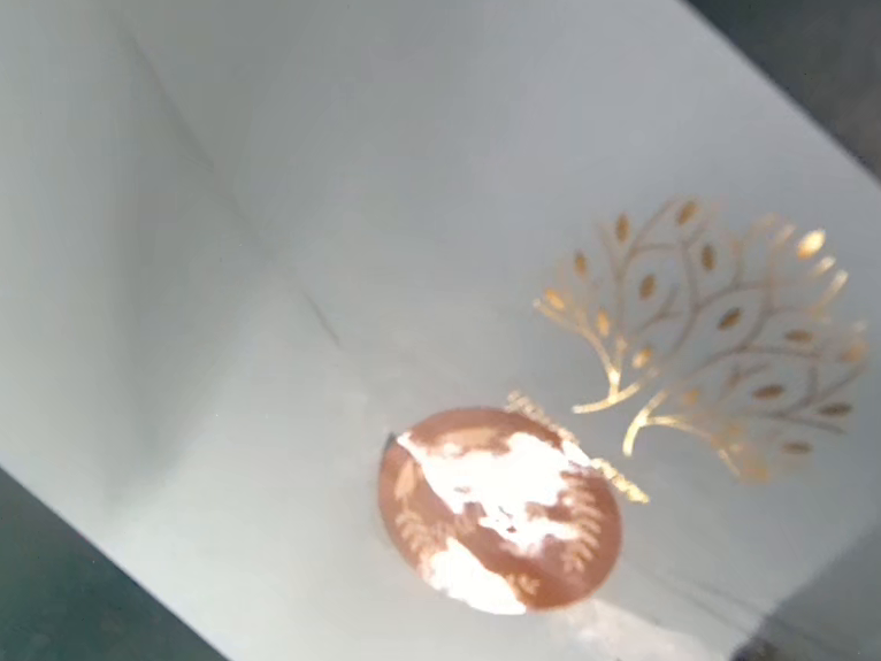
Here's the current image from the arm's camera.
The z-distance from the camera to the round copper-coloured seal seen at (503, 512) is 9.5 cm.
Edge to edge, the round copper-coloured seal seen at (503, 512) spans 3.0 cm.
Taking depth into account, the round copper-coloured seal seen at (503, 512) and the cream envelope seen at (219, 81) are 5.8 cm apart.
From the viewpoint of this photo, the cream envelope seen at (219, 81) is 8.5 cm away.
